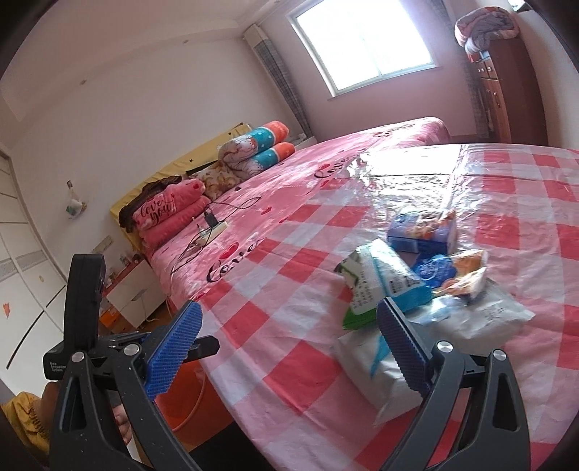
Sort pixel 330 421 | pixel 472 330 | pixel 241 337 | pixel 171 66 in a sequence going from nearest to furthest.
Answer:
pixel 472 330 < pixel 330 421 < pixel 241 337 < pixel 171 66

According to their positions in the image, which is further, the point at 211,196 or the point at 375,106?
the point at 375,106

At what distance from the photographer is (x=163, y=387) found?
6.3 cm

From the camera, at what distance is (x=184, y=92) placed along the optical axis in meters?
1.98

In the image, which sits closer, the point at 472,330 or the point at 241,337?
the point at 472,330

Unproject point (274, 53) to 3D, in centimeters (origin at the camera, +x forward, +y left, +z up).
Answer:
(227.3, 23.8, 256.5)

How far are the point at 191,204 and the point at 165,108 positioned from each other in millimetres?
1354

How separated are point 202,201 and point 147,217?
1.559 ft

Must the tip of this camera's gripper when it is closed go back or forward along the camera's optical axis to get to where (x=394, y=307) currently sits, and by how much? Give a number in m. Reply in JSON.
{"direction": "back", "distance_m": 0.033}

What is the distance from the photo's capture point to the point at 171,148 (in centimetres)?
201.4

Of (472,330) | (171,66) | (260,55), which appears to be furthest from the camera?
(260,55)

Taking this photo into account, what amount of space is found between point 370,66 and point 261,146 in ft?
5.55

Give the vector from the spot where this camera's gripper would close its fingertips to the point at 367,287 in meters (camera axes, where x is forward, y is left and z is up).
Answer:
(0.034, -0.058, -0.001)

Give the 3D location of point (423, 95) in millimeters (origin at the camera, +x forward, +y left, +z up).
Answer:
(1699, -1418, 1537)

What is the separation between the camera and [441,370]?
52 mm

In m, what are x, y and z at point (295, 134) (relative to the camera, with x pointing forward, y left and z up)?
(2.946, -0.054, 1.501)

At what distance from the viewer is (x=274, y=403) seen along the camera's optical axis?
0.15m

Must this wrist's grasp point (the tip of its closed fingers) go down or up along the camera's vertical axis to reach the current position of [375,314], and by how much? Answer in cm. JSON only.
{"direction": "down", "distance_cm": 2.0}

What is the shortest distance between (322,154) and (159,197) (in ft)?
4.09

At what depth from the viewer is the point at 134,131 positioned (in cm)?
170.0

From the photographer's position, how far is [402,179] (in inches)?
13.95

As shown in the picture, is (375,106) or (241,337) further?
(375,106)

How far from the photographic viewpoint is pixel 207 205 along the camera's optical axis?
1.77 meters

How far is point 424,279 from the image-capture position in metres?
0.16

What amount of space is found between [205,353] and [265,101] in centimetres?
324.1

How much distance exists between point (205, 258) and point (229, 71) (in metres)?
2.79

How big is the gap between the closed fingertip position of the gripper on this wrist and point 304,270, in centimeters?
15.9
